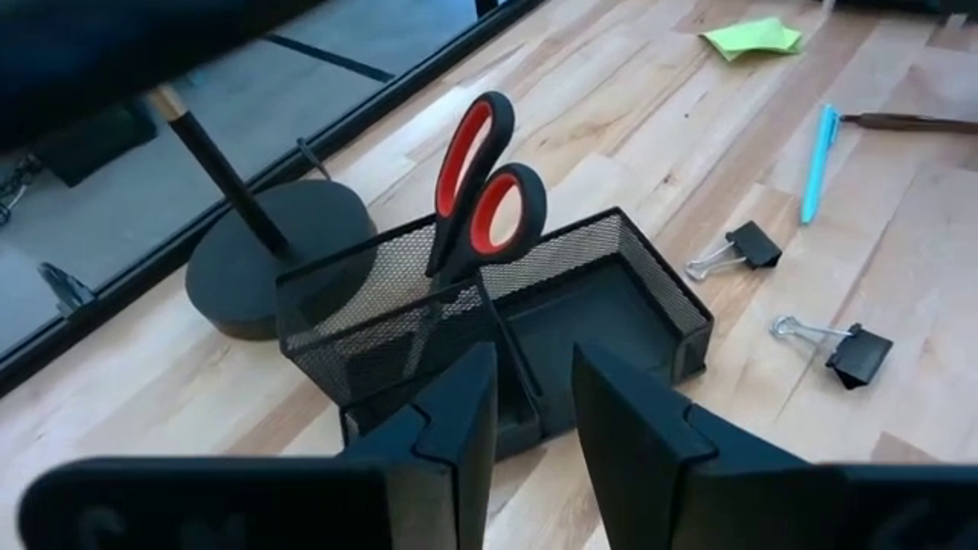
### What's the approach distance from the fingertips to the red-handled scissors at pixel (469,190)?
About 131 mm.

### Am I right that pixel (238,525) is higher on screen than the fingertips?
No.

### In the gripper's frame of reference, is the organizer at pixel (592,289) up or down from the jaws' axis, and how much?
67 mm down.

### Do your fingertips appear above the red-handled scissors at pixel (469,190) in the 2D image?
No.

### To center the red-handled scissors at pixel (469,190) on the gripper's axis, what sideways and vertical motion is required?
21 mm to the left and 16 mm up.

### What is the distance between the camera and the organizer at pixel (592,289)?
About 341 mm.

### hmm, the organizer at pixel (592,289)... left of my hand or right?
Right.

